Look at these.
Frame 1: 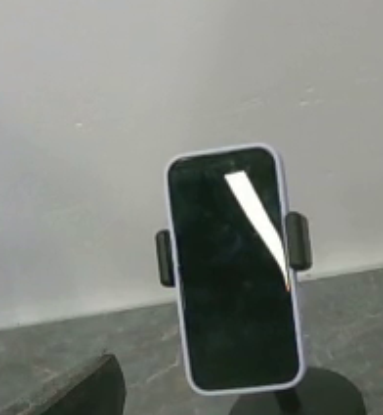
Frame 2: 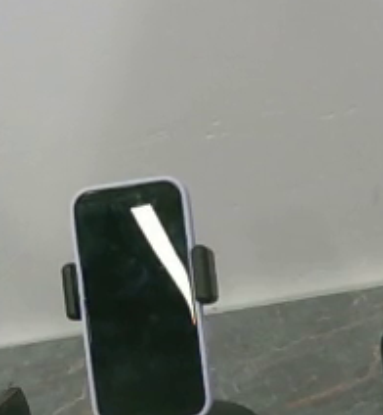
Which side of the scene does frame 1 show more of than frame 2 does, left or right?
left
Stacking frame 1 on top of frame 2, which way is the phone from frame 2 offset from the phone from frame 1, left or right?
left
